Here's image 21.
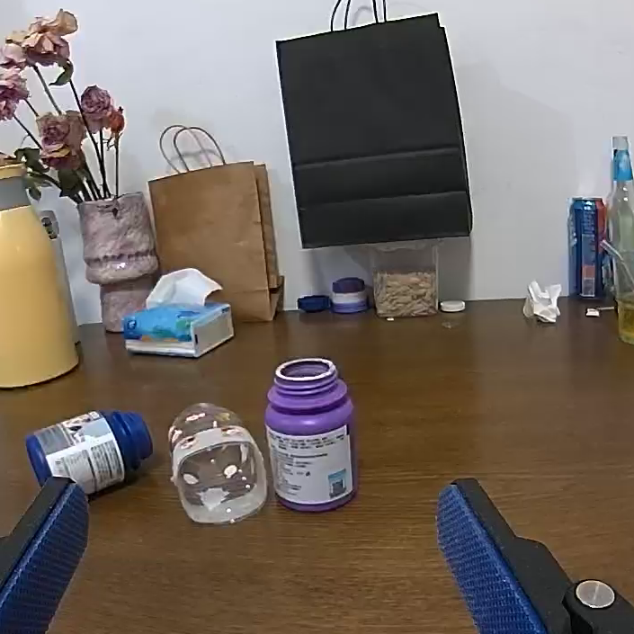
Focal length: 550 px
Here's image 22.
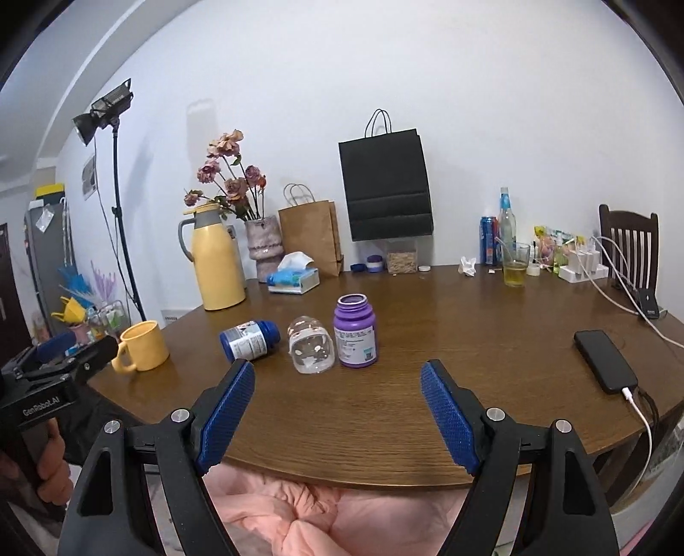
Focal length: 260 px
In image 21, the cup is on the left.
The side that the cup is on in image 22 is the left.
